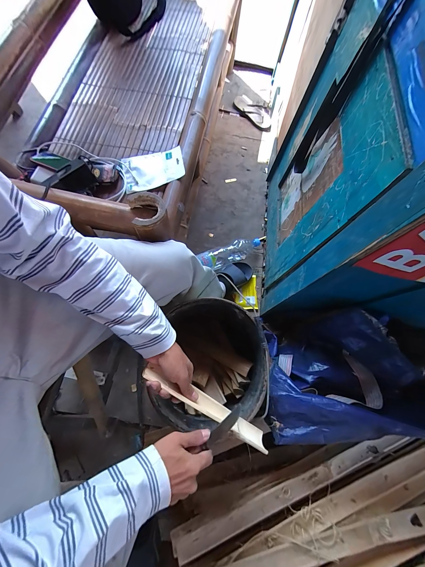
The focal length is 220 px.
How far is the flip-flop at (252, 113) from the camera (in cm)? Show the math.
Endpoints: (235, 98), (270, 127)
True size ≈ 25.9 cm
Size in pixels = √((270 − 235)² + (127 − 98)²) = 45 px
Distance from the camera = focal length × true size / size in pixels = 220 × 25.9 / 45 = 126.6 cm
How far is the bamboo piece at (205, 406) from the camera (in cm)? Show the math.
Endpoints: (143, 372), (268, 451)
True size ≈ 28.2 cm
Size in pixels = √((268 − 143)² + (451 − 372)²) = 148 px
Distance from the camera = focal length × true size / size in pixels = 220 × 28.2 / 148 = 41.9 cm
